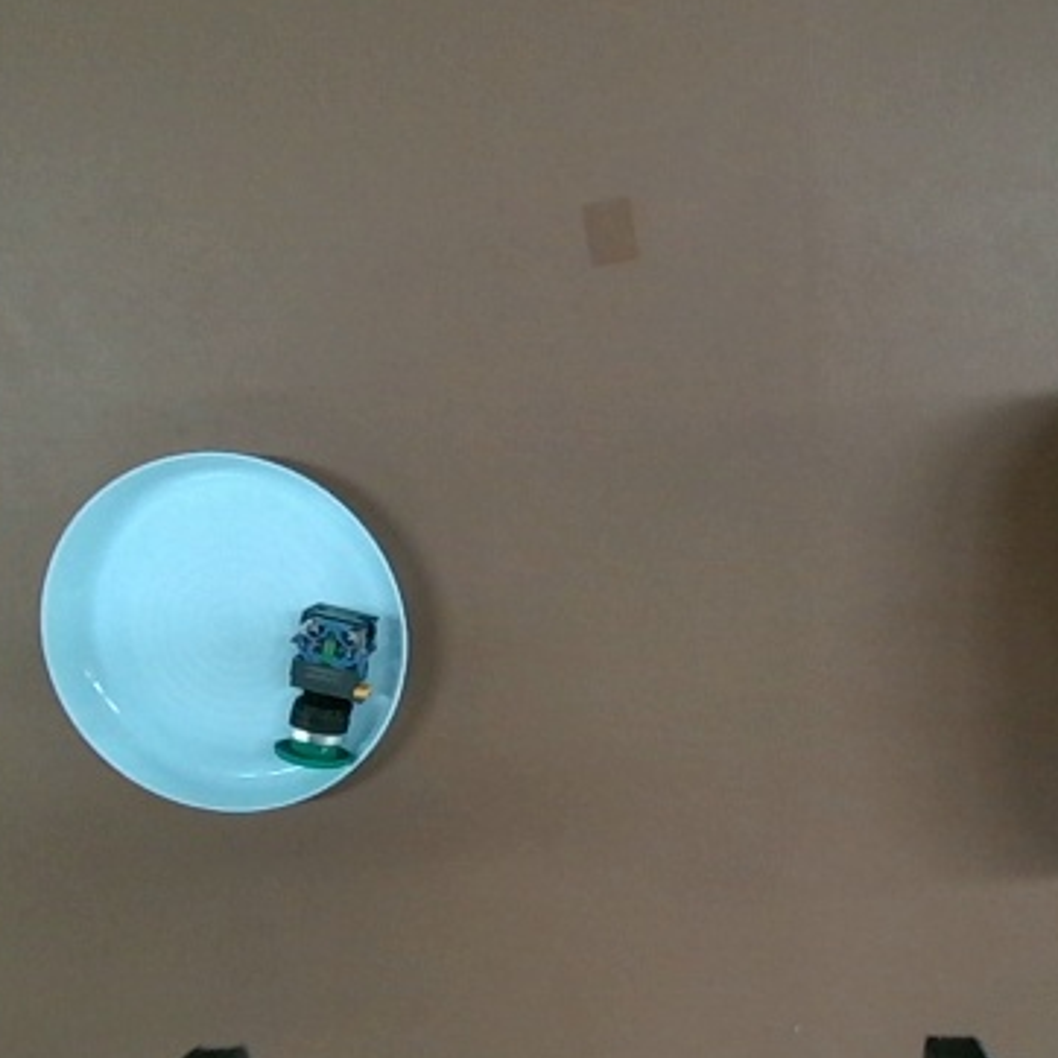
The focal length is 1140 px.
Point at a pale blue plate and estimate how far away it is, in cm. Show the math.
Pixel: (185, 574)
Edges: (42, 632), (404, 632)
Span in pixels = 404 - 42 = 362 px
Actual span ≈ 18.3 cm
Depth = focal length · actual span / span in pixels = 1140 · 18.3 / 362 = 57.6 cm
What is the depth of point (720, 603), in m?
0.579
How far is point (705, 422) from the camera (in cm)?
56.1
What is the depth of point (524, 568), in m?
0.577
